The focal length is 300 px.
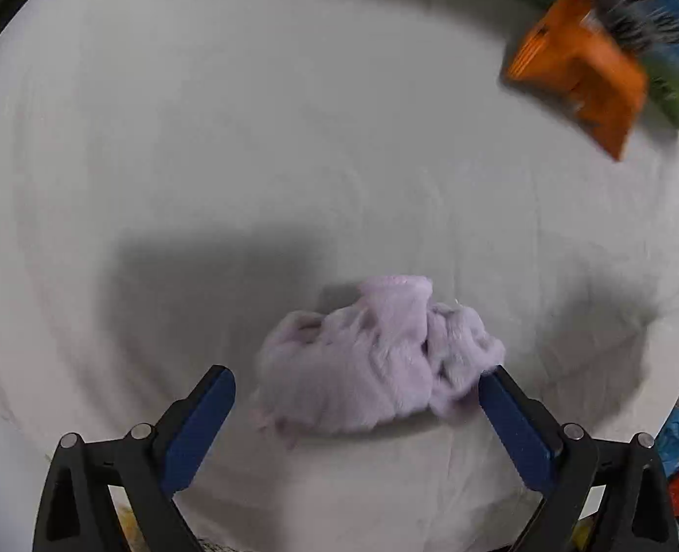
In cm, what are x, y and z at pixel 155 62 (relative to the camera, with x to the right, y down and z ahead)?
(-8.7, -9.9, 9.3)

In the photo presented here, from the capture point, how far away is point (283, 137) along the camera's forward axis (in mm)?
104

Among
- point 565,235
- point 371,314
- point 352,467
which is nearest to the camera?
point 371,314

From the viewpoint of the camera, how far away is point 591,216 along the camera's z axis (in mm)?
109

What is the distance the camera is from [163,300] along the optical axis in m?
0.12

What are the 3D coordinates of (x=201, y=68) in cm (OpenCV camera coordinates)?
(-6.1, -8.9, 9.6)

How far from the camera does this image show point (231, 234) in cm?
11.0

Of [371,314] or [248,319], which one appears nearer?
[371,314]

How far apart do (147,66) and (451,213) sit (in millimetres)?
155

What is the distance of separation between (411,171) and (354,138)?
25 mm

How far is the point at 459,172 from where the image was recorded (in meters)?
0.11

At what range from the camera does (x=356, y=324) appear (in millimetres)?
92

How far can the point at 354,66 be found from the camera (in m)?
0.10

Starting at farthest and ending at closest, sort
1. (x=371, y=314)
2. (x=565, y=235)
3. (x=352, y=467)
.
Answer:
1. (x=352, y=467)
2. (x=565, y=235)
3. (x=371, y=314)

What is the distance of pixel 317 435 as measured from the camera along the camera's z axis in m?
0.13

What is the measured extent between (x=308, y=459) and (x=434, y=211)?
0.13m

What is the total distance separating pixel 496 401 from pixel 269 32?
0.17 meters

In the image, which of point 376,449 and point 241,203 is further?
point 376,449

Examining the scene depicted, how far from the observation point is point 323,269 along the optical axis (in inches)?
4.47

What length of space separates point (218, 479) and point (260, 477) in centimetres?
2.8

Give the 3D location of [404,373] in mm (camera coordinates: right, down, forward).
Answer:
(19, 29, 84)

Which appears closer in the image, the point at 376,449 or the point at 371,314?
the point at 371,314

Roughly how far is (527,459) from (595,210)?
0.412 ft
